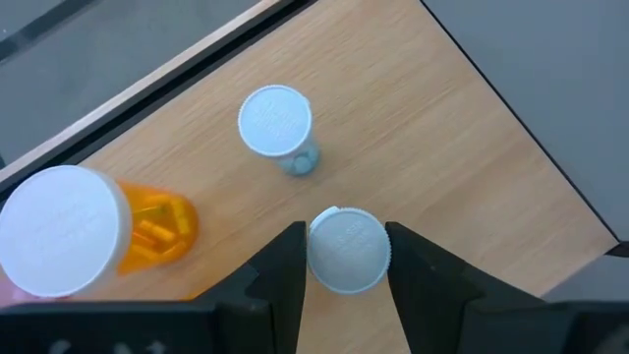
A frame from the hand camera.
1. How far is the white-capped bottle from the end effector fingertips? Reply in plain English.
Measured from the fingertips, the white-capped bottle is 0.5 in away.
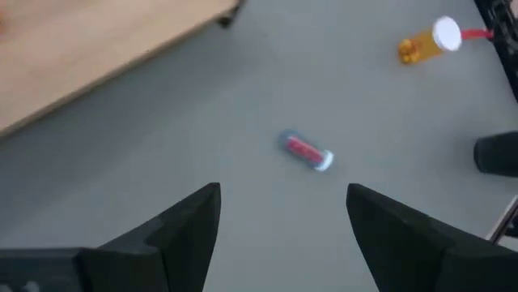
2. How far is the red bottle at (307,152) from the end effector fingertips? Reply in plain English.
Measured from the fingertips, the red bottle at (307,152) is 8.2 in away.
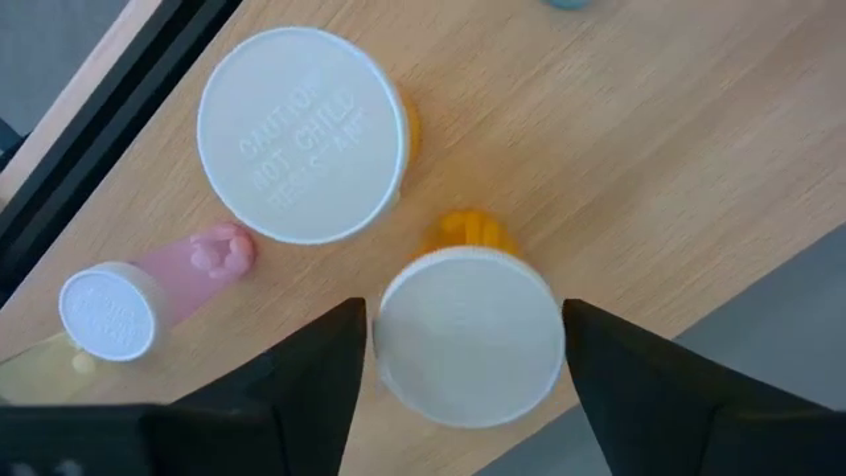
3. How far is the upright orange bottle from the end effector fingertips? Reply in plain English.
Measured from the fingertips, the upright orange bottle is 0.5 in away.
